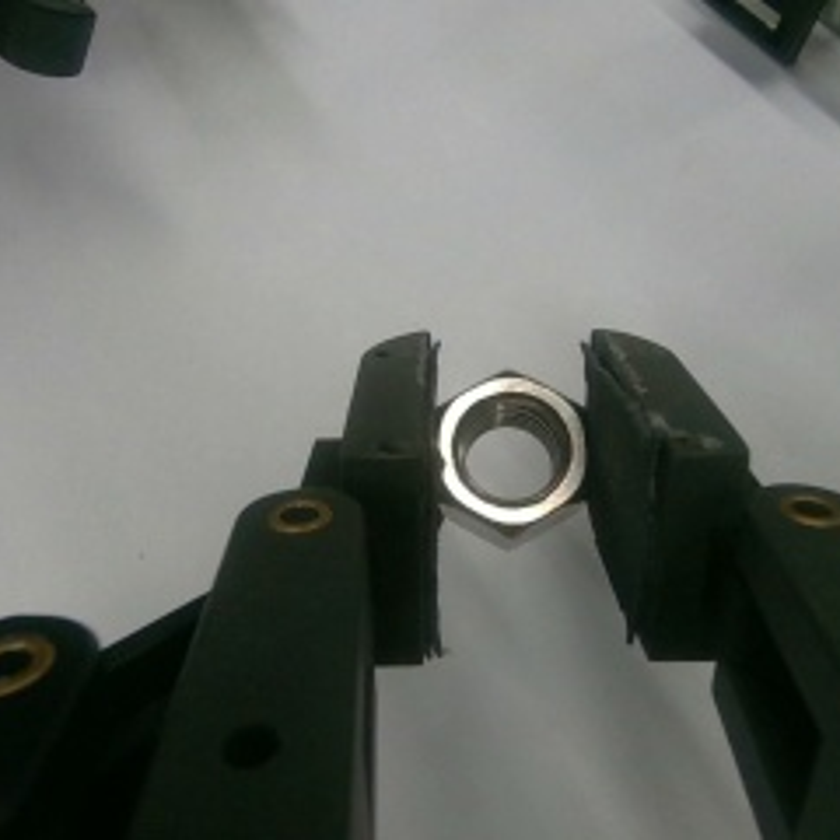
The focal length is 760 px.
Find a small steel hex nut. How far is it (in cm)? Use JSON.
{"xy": [505, 404], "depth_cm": 9.7}
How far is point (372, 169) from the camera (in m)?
0.170
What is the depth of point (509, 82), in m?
0.171
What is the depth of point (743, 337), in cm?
13.6
